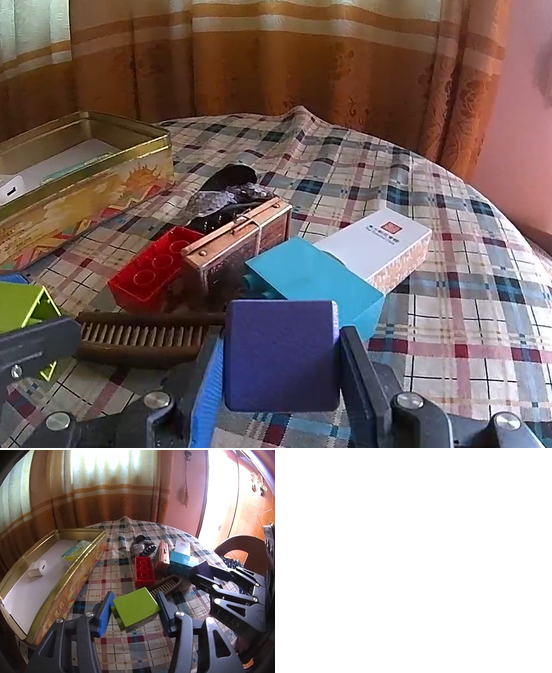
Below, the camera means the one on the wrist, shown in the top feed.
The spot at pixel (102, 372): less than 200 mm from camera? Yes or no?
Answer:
Yes
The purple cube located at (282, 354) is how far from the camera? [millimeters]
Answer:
105 mm
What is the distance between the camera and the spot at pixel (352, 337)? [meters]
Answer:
0.105 m
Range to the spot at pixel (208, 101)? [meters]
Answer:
0.713 m
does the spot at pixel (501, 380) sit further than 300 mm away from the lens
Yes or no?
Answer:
No
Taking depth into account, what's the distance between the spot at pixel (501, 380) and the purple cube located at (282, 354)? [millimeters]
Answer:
117 mm
